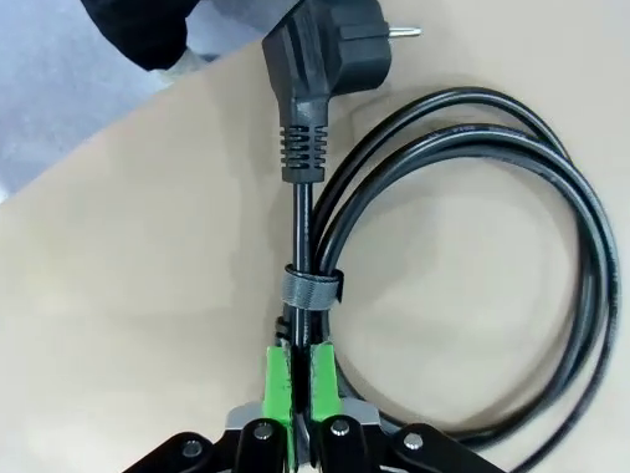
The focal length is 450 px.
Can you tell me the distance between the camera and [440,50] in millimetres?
167

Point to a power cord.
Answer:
(503, 269)

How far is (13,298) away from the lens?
169mm

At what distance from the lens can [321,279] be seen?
0.15 metres

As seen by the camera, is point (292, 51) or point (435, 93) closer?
point (292, 51)

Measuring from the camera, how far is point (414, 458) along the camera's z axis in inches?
3.54

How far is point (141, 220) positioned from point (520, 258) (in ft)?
0.52

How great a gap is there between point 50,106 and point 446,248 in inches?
45.75

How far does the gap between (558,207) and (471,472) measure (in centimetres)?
13.5

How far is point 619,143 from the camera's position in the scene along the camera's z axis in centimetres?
17.7

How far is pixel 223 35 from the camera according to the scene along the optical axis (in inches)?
39.57

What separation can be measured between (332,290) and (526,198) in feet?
0.31

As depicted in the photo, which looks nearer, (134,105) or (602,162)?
(602,162)

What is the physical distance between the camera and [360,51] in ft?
0.43

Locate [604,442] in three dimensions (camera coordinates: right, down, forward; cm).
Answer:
(16.5, 11.3, 19.8)

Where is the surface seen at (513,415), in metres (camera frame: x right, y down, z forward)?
(0.096, 0.084, 0.190)

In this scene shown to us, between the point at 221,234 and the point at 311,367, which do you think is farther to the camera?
the point at 221,234

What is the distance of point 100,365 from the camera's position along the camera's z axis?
175 mm
